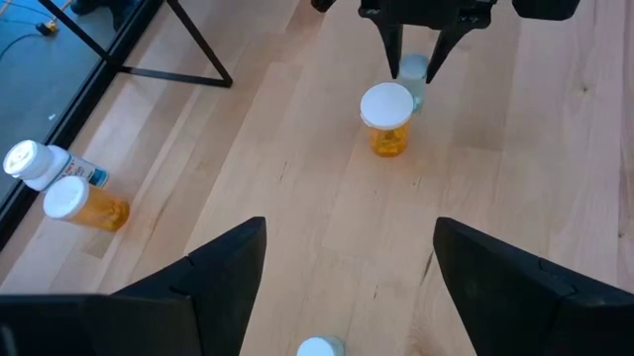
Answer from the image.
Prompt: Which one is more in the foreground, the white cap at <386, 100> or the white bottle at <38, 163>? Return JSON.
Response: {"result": "white cap"}

